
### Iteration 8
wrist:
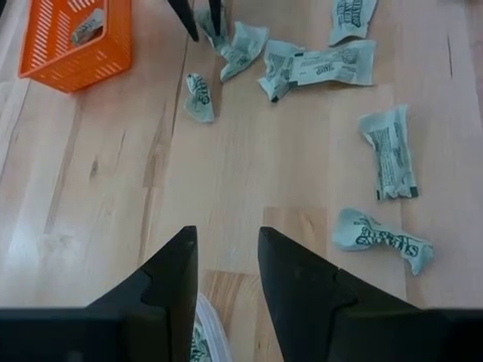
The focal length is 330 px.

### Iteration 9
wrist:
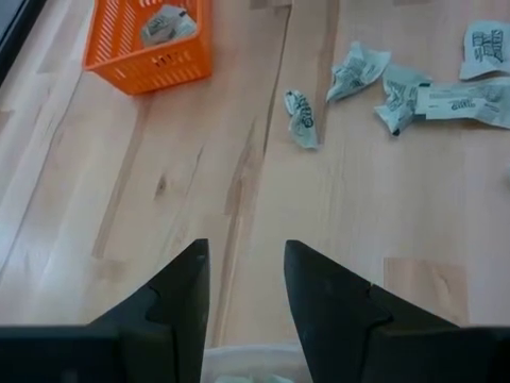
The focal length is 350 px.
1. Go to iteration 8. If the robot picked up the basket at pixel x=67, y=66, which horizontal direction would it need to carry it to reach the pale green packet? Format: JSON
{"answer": "right"}
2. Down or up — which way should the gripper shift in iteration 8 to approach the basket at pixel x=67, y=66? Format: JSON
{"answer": "up"}
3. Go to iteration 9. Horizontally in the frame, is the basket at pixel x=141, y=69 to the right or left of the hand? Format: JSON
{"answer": "left"}
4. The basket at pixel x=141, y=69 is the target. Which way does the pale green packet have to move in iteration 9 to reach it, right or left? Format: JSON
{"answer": "left"}
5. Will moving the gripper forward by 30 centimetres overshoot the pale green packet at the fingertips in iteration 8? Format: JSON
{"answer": true}
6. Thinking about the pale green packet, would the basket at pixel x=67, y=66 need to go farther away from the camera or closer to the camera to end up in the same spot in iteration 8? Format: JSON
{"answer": "closer"}
